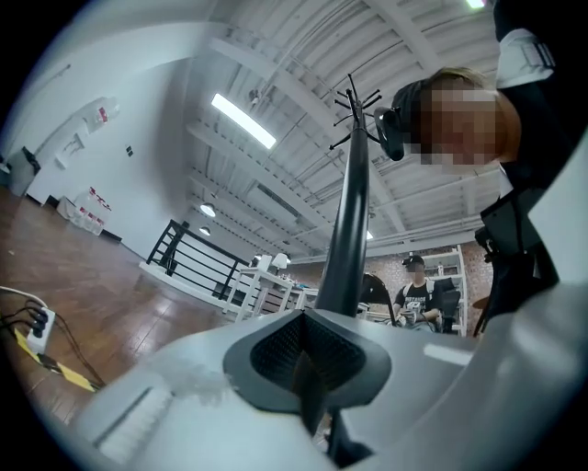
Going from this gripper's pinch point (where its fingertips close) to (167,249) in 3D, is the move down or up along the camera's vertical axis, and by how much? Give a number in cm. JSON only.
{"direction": "down", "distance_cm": 19.1}

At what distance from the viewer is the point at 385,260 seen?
3.292 metres

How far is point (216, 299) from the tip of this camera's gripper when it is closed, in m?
2.623

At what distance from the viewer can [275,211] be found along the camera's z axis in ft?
12.391

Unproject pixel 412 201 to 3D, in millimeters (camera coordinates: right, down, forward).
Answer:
(2441, -810, 2429)

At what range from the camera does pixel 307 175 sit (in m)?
2.838

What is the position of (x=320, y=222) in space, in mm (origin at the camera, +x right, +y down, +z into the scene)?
(622, -458, 3763)

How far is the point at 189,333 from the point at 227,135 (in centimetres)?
342.7

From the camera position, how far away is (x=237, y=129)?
2.245 meters

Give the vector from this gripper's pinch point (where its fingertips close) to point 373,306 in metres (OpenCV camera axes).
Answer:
(1.806, 1.569, 2.793)

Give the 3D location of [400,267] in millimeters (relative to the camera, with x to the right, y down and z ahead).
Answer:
(2488, 687, 2906)

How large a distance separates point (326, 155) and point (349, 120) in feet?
2.414

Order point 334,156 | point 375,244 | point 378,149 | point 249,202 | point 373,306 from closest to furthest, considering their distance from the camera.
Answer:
1. point 378,149
2. point 334,156
3. point 373,306
4. point 375,244
5. point 249,202

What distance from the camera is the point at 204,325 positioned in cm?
100.2

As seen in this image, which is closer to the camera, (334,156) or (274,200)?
(334,156)

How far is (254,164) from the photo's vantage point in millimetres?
2857

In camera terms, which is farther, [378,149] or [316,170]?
[316,170]

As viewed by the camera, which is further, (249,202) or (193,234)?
(249,202)

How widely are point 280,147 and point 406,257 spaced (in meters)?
3.768

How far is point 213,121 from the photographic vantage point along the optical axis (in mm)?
2144

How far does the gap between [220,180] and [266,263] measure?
3.482 m

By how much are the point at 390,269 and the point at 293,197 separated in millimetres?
3011

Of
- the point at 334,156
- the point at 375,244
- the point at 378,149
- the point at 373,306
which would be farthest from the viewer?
the point at 375,244

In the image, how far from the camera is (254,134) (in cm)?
173.7

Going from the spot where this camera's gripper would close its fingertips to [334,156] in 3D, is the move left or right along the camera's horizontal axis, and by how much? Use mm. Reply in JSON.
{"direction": "right", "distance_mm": 672}

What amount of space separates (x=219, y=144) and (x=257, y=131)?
1.390 meters

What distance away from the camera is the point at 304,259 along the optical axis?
545.2 cm
